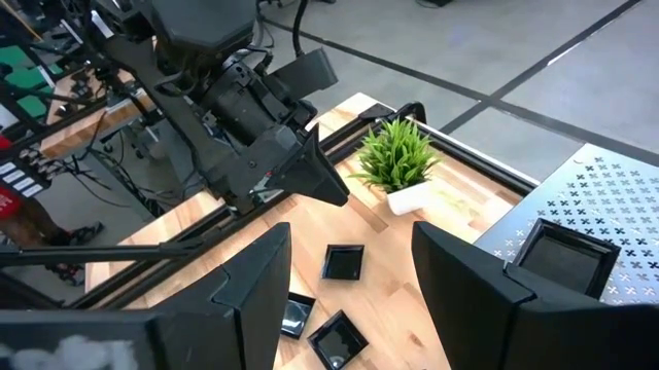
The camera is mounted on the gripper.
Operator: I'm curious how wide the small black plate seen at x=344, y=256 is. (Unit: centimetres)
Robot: The small black plate seen at x=344, y=256: about 6.0 centimetres.
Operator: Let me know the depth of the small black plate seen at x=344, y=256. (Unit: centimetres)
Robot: I'd estimate 54.1 centimetres.
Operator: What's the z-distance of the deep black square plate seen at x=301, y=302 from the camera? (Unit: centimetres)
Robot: It's 50.1 centimetres away.
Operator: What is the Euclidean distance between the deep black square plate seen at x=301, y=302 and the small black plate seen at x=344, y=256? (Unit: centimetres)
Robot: ~9.8 centimetres
